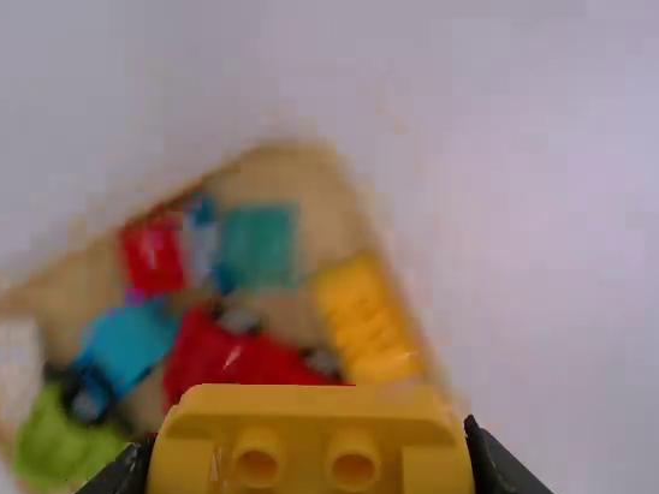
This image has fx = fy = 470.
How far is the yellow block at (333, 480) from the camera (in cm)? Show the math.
Actual size ≈ 5.3 cm
Edge pixels: (148, 480), (473, 480)
Size in pixels = 473 − 148 = 325 px
Distance = focal length × actual size / size in pixels = 470 × 5.3 / 325 = 7.7 cm
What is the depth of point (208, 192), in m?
0.24
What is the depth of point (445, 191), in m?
0.22
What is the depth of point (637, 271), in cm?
20.7
